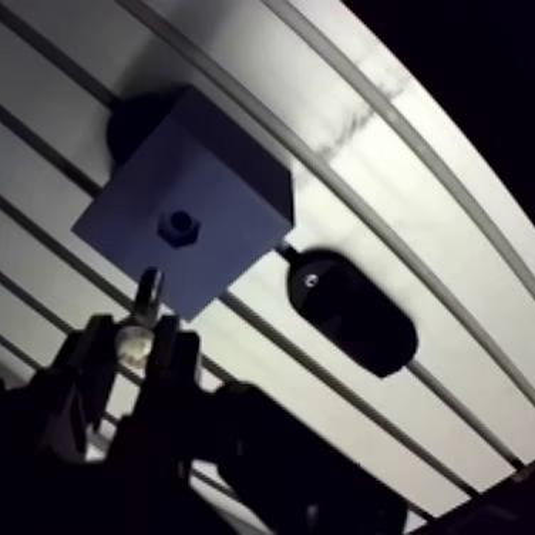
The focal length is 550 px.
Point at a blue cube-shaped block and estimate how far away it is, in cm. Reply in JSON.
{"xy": [187, 216], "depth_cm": 24.9}
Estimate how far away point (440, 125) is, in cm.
27.6
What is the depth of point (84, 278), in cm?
34.7
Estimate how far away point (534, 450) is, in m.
0.40
